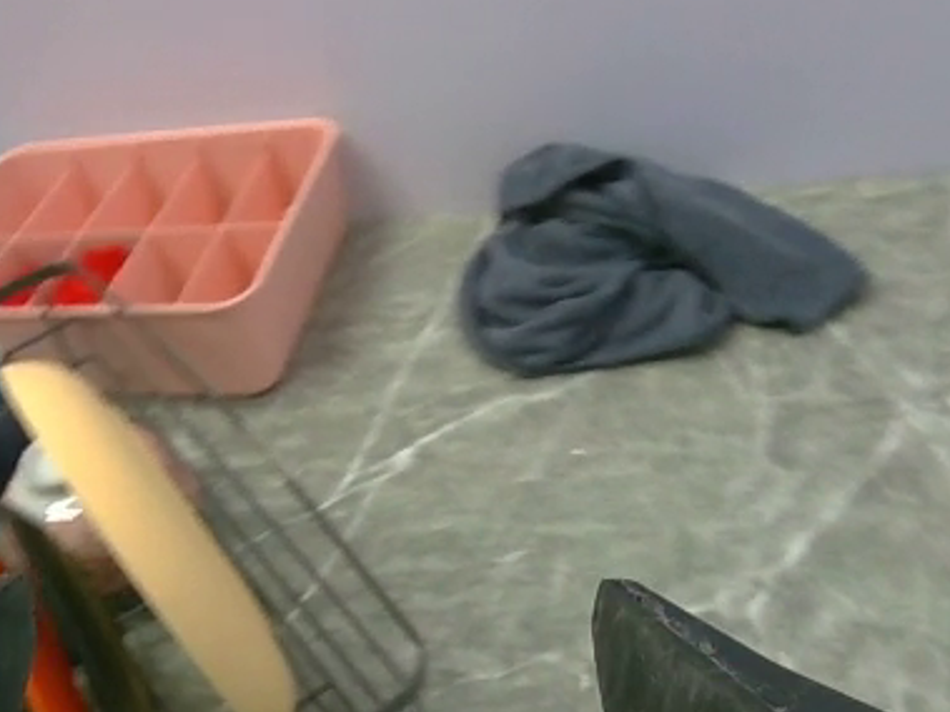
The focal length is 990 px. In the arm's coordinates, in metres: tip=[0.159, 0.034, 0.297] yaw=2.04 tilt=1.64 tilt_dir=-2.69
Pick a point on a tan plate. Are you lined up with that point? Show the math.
Tan plate: at (176, 562)
Spot straight below the gripper: below the picture
Error right in the picture ~ -0.088 m
Error up in the picture ~ 0.127 m
Picture right, in the arm's axes = (cos(yaw), sin(yaw)) = (cos(2.04), sin(2.04)) = (-0.452, 0.892)
Picture up, in the arm's axes = (-sin(yaw), cos(yaw)) = (-0.892, -0.452)
Move = error right * picture right + error up * picture up = -0.088 * (-0.452, 0.892) + 0.127 * (-0.892, -0.452) = (-0.074, -0.136) m
Goal = tip + move = (0.159, 0.034) + (-0.074, -0.136) = (0.085, -0.102) m
Length of the move = sqrt((-0.074)**2 + (-0.136)**2) = 0.155 m
Lined up (within 0.02 m)? 0.155 >= 0.02, so no
